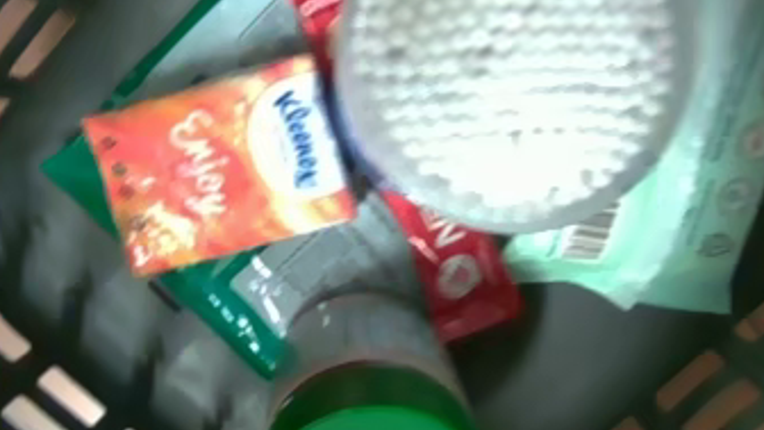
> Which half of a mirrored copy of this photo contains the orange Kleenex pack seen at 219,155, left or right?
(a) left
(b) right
b
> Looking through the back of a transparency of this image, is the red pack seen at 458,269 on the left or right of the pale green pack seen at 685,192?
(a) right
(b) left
a
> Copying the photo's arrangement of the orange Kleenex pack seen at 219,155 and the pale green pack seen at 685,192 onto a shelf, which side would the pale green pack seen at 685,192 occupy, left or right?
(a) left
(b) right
b
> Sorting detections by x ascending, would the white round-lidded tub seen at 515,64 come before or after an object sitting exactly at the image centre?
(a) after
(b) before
a
